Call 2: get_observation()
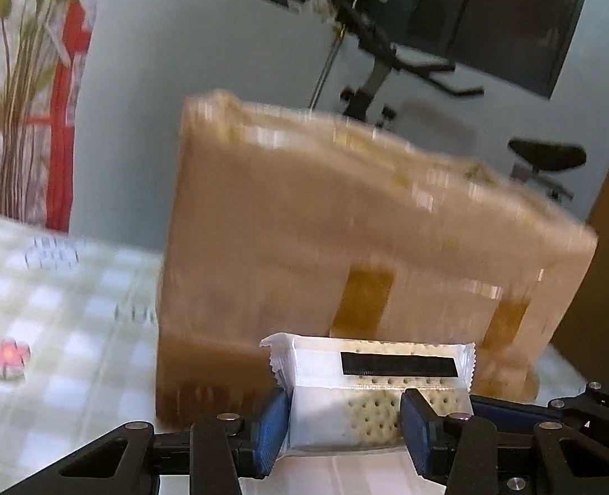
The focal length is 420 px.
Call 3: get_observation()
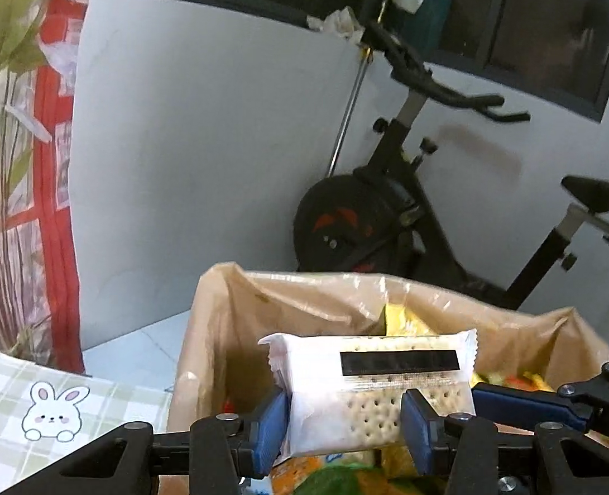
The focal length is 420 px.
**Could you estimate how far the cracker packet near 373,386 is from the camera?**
Approximately 14.5 cm.

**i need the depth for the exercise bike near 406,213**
Approximately 120.6 cm.

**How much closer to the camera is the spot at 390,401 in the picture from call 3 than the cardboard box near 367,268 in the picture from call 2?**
9.2 cm.

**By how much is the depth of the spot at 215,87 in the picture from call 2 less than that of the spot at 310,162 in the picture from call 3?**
23.4 cm.

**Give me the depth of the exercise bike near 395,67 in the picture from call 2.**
Approximately 110.4 cm.

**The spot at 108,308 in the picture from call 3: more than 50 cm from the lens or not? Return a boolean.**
True

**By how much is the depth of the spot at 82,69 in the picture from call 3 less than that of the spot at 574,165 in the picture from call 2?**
18.1 cm.

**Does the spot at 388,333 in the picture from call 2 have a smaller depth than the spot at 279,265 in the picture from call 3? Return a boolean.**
True

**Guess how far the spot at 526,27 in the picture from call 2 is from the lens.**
Approximately 125.9 cm.

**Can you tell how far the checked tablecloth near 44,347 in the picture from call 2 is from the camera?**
Approximately 31.0 cm.

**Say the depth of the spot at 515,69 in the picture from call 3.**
Approximately 125.4 cm.

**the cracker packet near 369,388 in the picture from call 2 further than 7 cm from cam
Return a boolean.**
True

